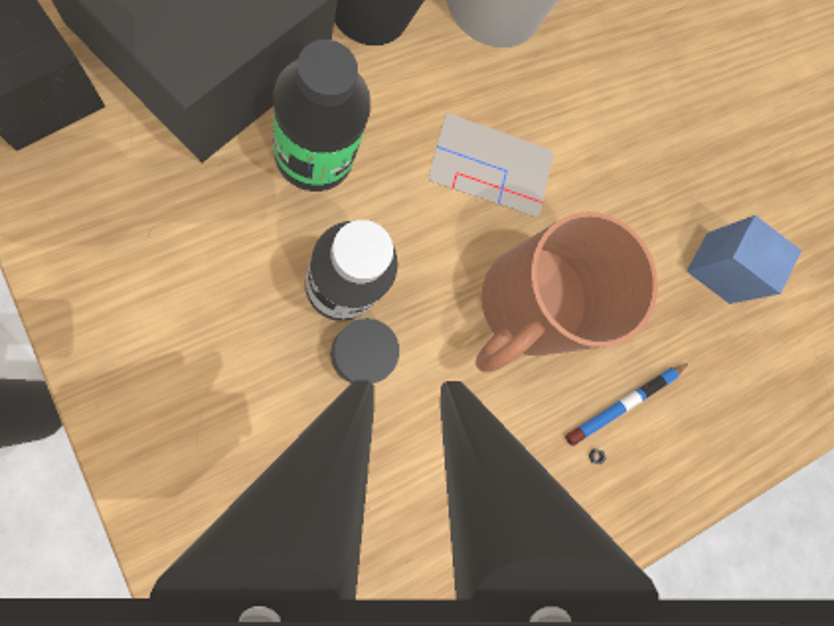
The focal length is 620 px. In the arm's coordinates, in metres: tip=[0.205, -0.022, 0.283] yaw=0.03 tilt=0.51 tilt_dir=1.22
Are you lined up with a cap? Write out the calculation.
Cap: pixel (364, 350)
Spot straight below the gripper: (326, 393)
Gap right in the image ~ 0.019 m
Gap up in the image ~ 0.026 m
Image right, in the arm's axes = (cos(yaw), sin(yaw)) = (cos(0.03), sin(0.03)) = (1.000, 0.030)
Image up, in the arm's axes = (-sin(yaw), cos(yaw)) = (-0.030, 1.000)
Move = gap right * image right + gap up * image up = 0.019 * (1.000, 0.030) + 0.026 * (-0.030, 1.000) = (0.018, 0.027) m
Target = tip + move = (0.205, -0.022) + (0.018, 0.027) = (0.223, 0.005) m
Length of the move = sqrt(0.018**2 + 0.027**2) = 0.032 m
Lined up (within 0.02 m)? 0.032 >= 0.02, so no
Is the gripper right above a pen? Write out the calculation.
Pen: pixel (623, 405)
Spot straight below the gripper: (326, 393)
Gap right in the image ~ 0.204 m
Gap up in the image ~ -0.006 m
Image right, in the arm's axes = (cos(yaw), sin(yaw)) = (cos(0.03), sin(0.03)) = (1.000, 0.030)
Image up, in the arm's axes = (-sin(yaw), cos(yaw)) = (-0.030, 1.000)
Move = gap right * image right + gap up * image up = 0.204 * (1.000, 0.030) + (-0.006) * (-0.030, 1.000) = (0.204, 0.000) m
Target = tip + move = (0.205, -0.022) + (0.204, 0.000) = (0.409, -0.022) m
Length of the move = sqrt(0.204**2 + 0.000**2) = 0.204 m
Lined up (within 0.02 m)? 0.204 >= 0.02, so no
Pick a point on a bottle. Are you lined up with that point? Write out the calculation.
Bottle: pixel (350, 269)
Spot straight below the gripper: (326, 393)
Gap right in the image ~ 0.001 m
Gap up in the image ~ 0.061 m
Image right, in the arm's axes = (cos(yaw), sin(yaw)) = (cos(0.03), sin(0.03)) = (1.000, 0.030)
Image up, in the arm's axes = (-sin(yaw), cos(yaw)) = (-0.030, 1.000)
Move = gap right * image right + gap up * image up = 0.001 * (1.000, 0.030) + 0.061 * (-0.030, 1.000) = (-0.001, 0.061) m
Target = tip + move = (0.205, -0.022) + (-0.001, 0.061) = (0.204, 0.039) m
Length of the move = sqrt((-0.001)**2 + 0.061**2) = 0.061 m
Lined up (within 0.02 m)? 0.061 >= 0.02, so no
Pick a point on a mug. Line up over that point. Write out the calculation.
Mug: pixel (576, 287)
Spot straight below the gripper: (326, 393)
Gap right in the image ~ 0.173 m
Gap up in the image ~ 0.077 m
Image right, in the arm's axes = (cos(yaw), sin(yaw)) = (cos(0.03), sin(0.03)) = (1.000, 0.030)
Image up, in the arm's axes = (-sin(yaw), cos(yaw)) = (-0.030, 1.000)
Move = gap right * image right + gap up * image up = 0.173 * (1.000, 0.030) + 0.077 * (-0.030, 1.000) = (0.171, 0.082) m
Target = tip + move = (0.205, -0.022) + (0.171, 0.082) = (0.376, 0.060) m
Length of the move = sqrt(0.171**2 + 0.082**2) = 0.190 m
Lined up to begin with (within 0.02 m)? 0.190 >= 0.02, so no
